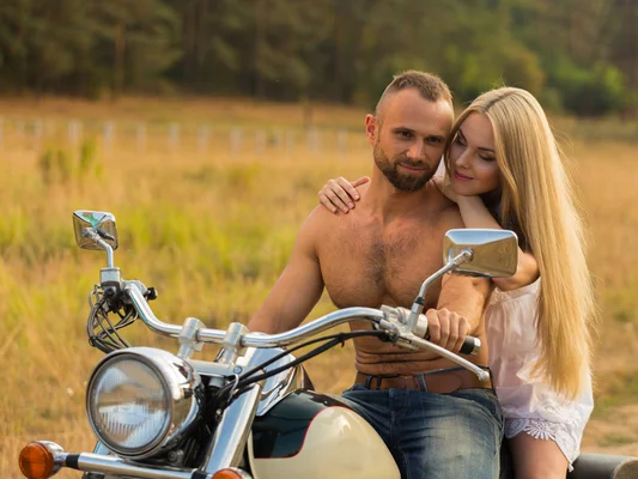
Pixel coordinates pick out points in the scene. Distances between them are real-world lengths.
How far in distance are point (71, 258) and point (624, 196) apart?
62.2ft

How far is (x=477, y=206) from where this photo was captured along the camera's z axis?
7.41 meters

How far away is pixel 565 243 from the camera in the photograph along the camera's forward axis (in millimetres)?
7287

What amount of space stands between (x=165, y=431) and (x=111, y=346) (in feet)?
3.67

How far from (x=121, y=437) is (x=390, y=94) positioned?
7.40 feet

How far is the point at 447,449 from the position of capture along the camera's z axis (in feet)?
21.3

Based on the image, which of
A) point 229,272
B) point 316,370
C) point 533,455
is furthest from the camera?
point 229,272

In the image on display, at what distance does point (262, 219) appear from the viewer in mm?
29294

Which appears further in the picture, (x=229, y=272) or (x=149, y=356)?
(x=229, y=272)

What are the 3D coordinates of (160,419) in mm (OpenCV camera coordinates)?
(-319, 364, 5032)

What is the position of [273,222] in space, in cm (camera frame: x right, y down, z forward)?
(-53, -20, 2884)

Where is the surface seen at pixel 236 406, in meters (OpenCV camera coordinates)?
(-0.18, 0.35, 5.29)

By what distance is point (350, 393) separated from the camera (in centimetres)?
716

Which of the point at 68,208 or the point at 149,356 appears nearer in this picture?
the point at 149,356

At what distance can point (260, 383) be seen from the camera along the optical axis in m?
5.48

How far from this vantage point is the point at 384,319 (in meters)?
5.35

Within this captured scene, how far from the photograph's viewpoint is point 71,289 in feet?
61.3

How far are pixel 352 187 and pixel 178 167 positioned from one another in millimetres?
40795

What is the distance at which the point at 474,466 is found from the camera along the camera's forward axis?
6.44 m

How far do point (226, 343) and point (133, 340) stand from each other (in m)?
11.0

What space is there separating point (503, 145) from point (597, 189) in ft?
111

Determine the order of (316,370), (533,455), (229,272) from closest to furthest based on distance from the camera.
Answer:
1. (533,455)
2. (316,370)
3. (229,272)
